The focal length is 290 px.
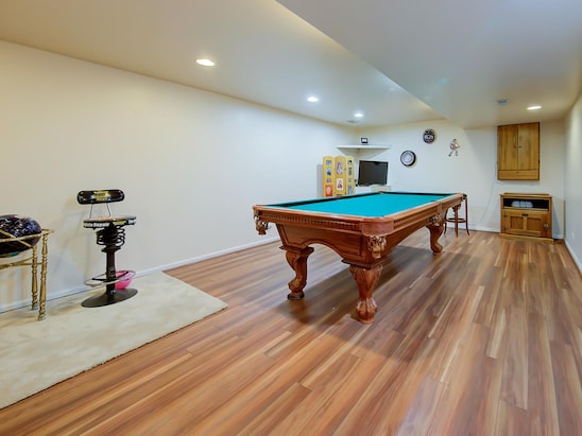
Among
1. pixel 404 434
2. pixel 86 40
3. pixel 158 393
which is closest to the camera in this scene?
pixel 404 434

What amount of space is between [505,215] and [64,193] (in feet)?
22.1

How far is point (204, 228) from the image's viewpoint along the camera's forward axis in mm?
4265

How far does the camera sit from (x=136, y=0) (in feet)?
6.67

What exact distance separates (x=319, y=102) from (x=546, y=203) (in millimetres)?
4523

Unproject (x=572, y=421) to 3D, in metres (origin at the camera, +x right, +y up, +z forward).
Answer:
(1.34, -0.97, 1.34)

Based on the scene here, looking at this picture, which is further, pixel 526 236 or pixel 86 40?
pixel 526 236

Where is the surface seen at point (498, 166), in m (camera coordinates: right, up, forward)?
(4.13, 1.03, 5.64)

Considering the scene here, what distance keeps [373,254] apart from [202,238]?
289 cm

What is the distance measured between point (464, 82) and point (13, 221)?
4428 mm

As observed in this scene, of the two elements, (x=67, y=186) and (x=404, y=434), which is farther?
(x=67, y=186)

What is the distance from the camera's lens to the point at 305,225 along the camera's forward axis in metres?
2.38

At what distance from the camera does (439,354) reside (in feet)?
6.21

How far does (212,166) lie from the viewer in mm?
4317

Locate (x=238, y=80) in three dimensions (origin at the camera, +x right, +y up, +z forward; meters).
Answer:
(-0.67, 1.76, 3.70)

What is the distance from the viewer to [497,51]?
7.63 feet

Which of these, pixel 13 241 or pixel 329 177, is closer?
pixel 13 241

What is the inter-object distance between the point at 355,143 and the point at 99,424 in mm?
7163

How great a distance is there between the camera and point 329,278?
3354mm

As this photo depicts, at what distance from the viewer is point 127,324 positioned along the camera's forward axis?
2.41 m

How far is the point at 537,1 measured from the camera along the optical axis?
1664mm

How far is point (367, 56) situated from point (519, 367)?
2.50 meters

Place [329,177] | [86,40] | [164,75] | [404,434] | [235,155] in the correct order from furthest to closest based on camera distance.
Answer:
[329,177] → [235,155] → [164,75] → [86,40] → [404,434]
